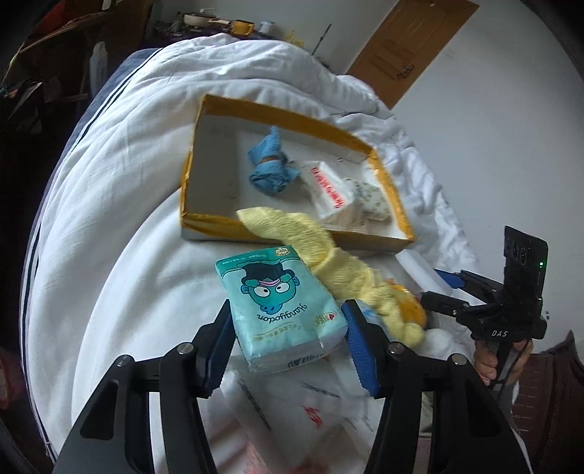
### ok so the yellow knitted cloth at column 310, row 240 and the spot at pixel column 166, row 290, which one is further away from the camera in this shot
The yellow knitted cloth at column 310, row 240 is further.

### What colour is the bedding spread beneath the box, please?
White.

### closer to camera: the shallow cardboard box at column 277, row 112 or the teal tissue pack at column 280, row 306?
The teal tissue pack is the nearer one.

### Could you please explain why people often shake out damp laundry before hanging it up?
Shaking it out helps to loosen creases so that the laundry dries smoother.

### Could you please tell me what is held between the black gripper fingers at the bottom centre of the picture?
It is a small soft packet with a cartoon face printed on it.

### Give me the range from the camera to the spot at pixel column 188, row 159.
I'd say 16.3 centimetres.

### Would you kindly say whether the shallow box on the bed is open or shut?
The box is open at the top, with a few items visible inside.

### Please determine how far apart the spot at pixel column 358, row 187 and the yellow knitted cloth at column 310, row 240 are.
Roughly 16.3 centimetres in a straight line.

